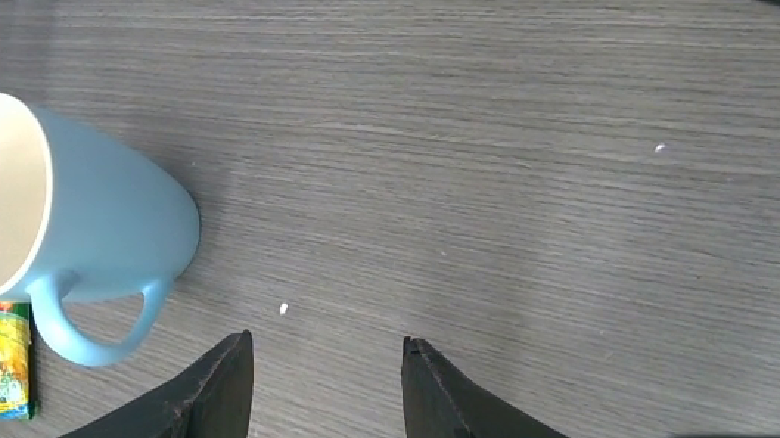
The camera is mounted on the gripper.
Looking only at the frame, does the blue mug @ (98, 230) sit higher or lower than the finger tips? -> Higher.
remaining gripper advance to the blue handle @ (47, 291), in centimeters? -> 5.3
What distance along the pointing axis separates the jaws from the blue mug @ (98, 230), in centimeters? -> 7.9
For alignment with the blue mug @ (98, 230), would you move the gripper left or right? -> left
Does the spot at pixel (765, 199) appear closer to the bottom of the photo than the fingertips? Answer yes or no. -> No.
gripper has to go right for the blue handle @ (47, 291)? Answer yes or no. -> No.
